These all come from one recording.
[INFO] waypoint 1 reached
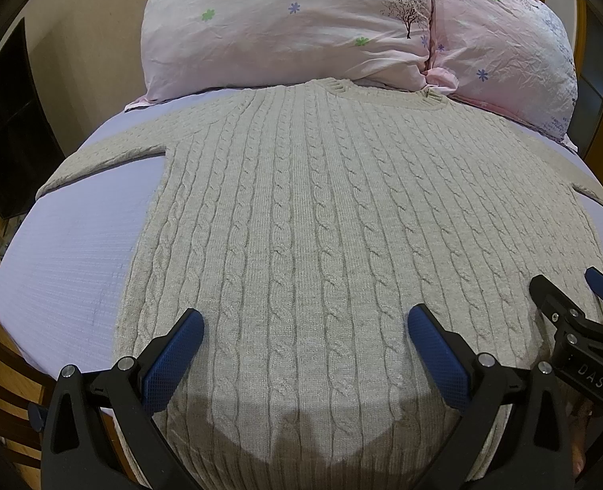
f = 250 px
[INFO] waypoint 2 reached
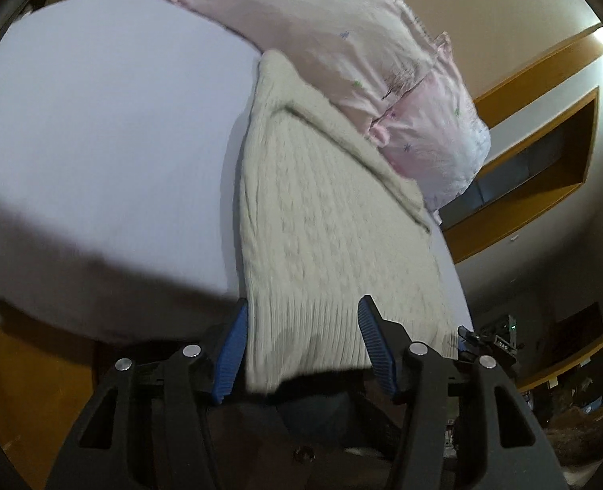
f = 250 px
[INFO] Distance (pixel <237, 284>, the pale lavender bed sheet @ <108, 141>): 3.7 in
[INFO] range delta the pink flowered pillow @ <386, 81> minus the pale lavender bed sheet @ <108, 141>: 12.6 in
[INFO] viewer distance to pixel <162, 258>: 3.3 in
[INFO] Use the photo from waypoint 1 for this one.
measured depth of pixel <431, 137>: 8.1 in
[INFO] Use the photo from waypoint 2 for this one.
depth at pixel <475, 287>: 76.2 in
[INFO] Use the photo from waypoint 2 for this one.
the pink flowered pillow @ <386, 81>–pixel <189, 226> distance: 19.6 in
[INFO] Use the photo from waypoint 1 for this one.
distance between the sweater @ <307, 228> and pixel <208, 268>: 2.3 in
